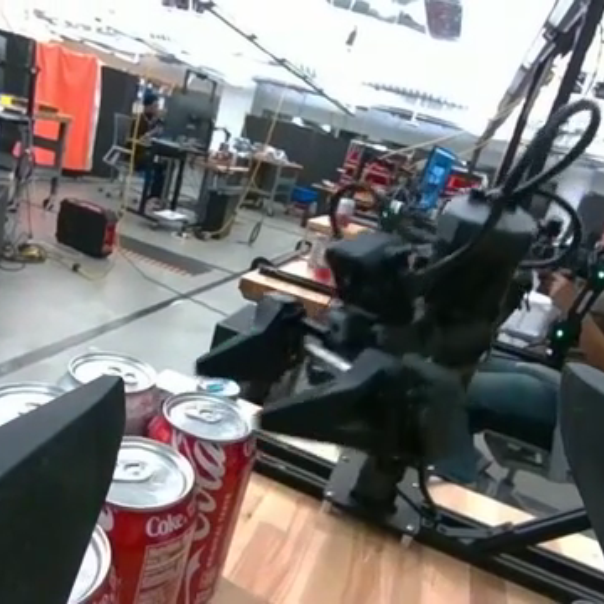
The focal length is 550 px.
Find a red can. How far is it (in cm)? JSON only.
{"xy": [202, 425], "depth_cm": 30.6}
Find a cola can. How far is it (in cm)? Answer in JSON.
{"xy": [146, 405], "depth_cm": 33.2}
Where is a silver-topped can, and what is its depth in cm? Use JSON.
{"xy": [7, 401], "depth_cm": 27.7}
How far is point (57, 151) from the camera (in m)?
5.228
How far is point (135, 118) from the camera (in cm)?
532.7
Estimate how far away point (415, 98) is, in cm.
489.6
